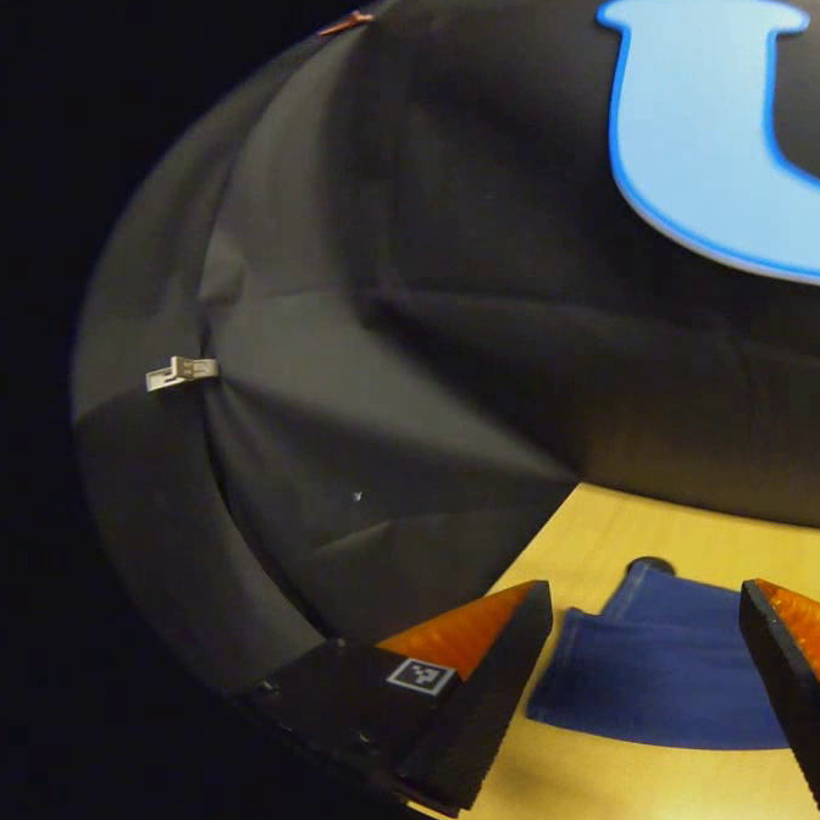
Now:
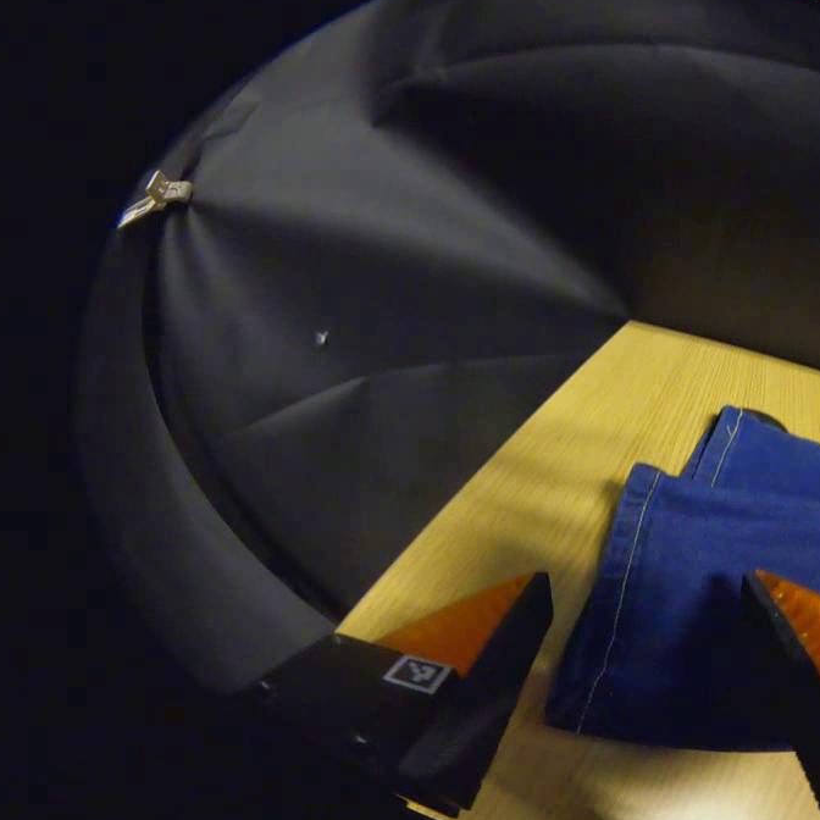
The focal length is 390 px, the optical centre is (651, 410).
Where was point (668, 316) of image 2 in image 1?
[606, 479]
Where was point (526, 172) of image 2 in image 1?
[484, 382]
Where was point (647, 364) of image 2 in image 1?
[594, 517]
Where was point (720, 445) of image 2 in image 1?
[631, 590]
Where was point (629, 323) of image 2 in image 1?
[579, 485]
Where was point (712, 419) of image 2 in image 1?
[628, 565]
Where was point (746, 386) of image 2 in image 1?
[658, 534]
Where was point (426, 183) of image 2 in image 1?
[411, 382]
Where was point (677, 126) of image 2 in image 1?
[584, 361]
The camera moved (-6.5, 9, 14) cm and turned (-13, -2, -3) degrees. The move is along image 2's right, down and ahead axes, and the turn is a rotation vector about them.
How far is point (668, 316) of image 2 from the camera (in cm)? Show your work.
Match in image 1: (606, 479)
Lens distortion: too large to triangulate
Depth ≈ 38.4 cm
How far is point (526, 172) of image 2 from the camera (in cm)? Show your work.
Match in image 1: (484, 382)
Lens distortion: too large to triangulate
Depth ≈ 26.1 cm
